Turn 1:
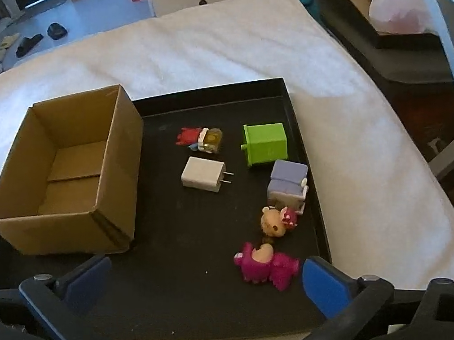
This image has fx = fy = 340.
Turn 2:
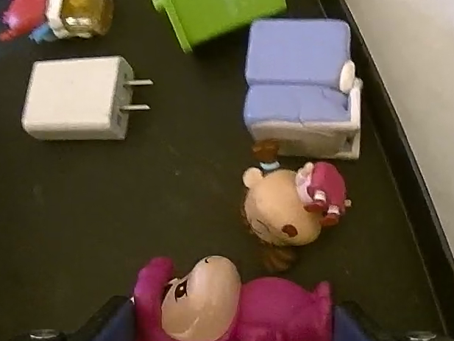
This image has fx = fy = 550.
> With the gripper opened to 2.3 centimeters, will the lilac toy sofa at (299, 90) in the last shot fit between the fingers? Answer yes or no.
no
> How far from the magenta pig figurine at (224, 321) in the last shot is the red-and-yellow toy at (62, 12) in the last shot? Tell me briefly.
Straight line: 17.6 centimeters.
